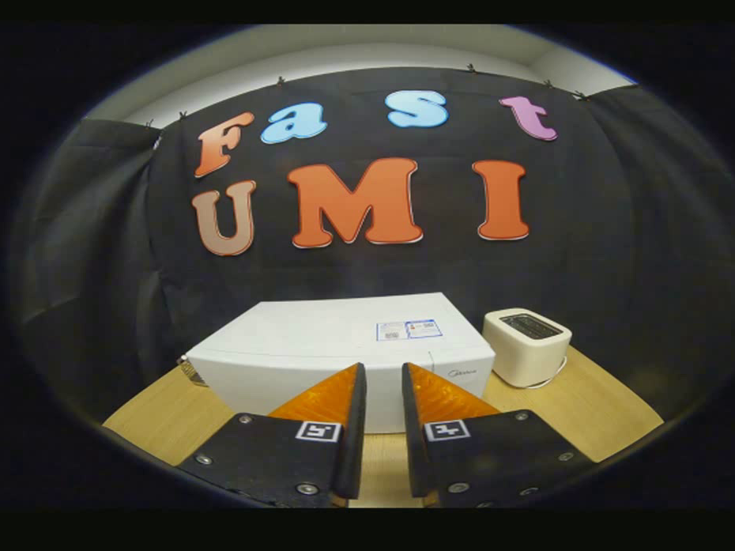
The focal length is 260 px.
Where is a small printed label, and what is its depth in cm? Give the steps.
Pixel: (412, 328)
Opposite edges: (378, 332), (439, 327)
Size in pixels = sqrt((439 - 378)^2 + (332 - 327)^2) = 61 px
Real size: about 9.2 cm
Distance from the camera = focal length * real size / size in pixels = 260 * 9.2 / 61 = 39.2 cm
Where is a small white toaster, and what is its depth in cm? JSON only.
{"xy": [527, 346], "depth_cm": 42.3}
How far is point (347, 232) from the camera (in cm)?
75.6
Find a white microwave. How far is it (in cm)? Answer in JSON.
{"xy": [337, 346], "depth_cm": 33.9}
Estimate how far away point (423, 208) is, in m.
0.725
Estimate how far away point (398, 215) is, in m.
0.734
